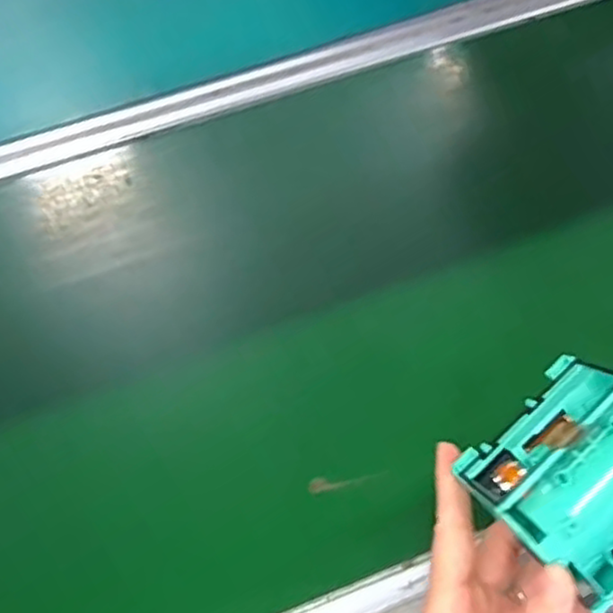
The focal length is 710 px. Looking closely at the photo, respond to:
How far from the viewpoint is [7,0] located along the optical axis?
1.089 m

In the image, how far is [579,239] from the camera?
811mm

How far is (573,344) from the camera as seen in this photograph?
2.740ft

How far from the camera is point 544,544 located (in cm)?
24.4

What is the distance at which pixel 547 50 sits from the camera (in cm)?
76.0

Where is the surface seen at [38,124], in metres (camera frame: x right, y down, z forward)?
(-0.372, -0.260, 1.121)

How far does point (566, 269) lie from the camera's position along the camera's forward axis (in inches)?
32.65

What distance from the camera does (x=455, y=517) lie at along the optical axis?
0.275m

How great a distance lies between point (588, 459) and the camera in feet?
0.822

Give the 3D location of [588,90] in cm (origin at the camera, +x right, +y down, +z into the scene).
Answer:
(31.6, -24.1, 75.0)

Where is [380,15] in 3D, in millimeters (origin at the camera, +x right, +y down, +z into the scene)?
(97, -353, 870)

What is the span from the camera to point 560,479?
24.8 cm
